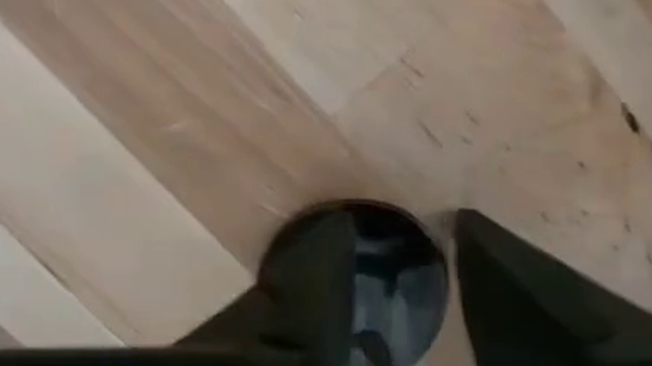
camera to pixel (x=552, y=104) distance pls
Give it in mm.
86 mm.

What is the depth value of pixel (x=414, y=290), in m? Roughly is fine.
0.11 m.

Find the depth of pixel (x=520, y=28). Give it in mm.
83 mm.

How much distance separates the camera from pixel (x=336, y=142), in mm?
104 mm.

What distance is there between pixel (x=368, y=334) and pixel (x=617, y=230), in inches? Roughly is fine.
2 in.

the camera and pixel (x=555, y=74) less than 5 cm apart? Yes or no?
No.

